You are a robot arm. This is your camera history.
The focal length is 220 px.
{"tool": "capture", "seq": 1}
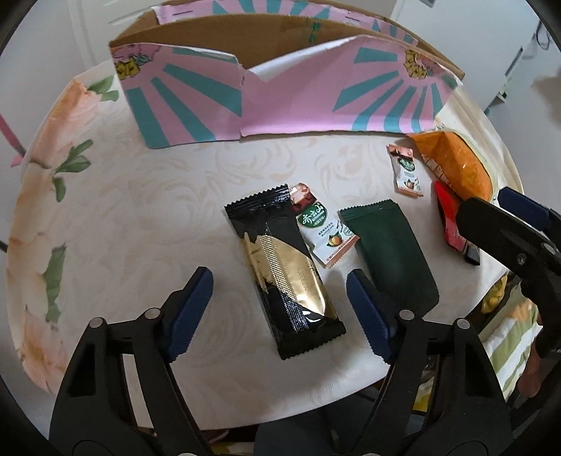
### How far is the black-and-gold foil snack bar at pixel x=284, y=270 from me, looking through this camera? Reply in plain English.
Somewhere near 11.6 centimetres.

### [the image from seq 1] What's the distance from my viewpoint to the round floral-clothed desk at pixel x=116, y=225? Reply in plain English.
It's 12.4 centimetres away.

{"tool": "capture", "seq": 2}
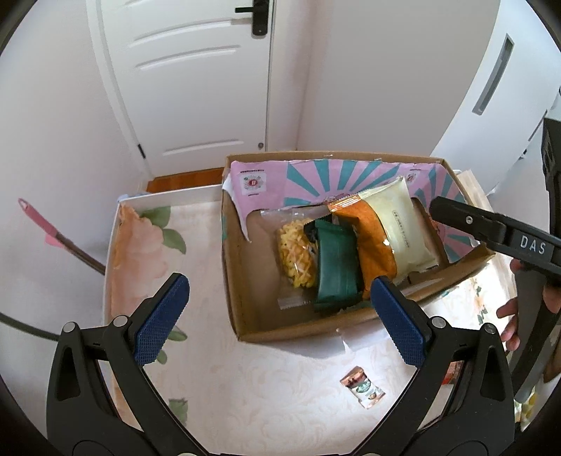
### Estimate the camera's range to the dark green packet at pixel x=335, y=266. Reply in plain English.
Maybe 21.4 centimetres.

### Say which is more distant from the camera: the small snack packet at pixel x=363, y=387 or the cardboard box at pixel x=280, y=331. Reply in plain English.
Farther: the small snack packet

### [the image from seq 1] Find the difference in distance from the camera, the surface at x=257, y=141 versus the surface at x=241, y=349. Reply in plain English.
Around 6.6 centimetres, I think.

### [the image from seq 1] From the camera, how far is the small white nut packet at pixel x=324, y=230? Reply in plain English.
That's 13.6 centimetres.

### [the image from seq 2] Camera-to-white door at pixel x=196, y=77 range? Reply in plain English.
The camera is 79.0 centimetres from the white door at pixel x=196, y=77.

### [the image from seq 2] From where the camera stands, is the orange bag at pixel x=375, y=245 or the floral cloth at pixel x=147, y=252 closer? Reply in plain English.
The orange bag, it seems.

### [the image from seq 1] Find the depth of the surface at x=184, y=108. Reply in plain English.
Approximately 12.9 centimetres.

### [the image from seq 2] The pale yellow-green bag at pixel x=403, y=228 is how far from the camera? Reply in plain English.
Roughly 20.0 centimetres from the viewpoint.

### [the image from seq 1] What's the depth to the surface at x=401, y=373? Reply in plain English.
Depth: 4.2 centimetres.

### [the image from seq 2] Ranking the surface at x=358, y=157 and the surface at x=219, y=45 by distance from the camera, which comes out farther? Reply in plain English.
The surface at x=219, y=45, by depth.

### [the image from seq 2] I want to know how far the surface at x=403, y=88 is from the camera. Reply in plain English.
The depth is 36.6 centimetres.

